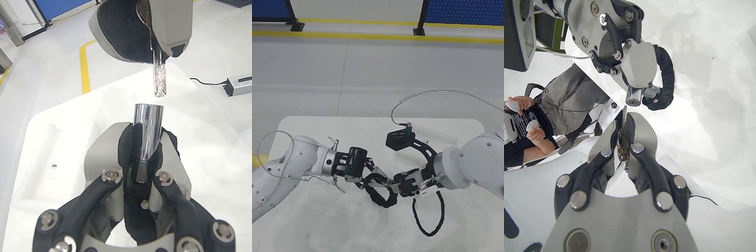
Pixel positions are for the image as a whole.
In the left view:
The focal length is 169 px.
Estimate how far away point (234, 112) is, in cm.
114.1
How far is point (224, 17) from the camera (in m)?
1.979
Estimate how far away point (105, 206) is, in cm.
8.1
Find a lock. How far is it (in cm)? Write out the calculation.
Position in the image: (148, 128)
Endpoints: (143, 183), (149, 104)
Size in pixels = √((149 − 143)² + (183 − 104)²) = 79 px
Physical size ≈ 5.0 cm
Depth = focal length × physical size ÷ size in pixels = 169 × 5.0 ÷ 79 = 10.7 cm
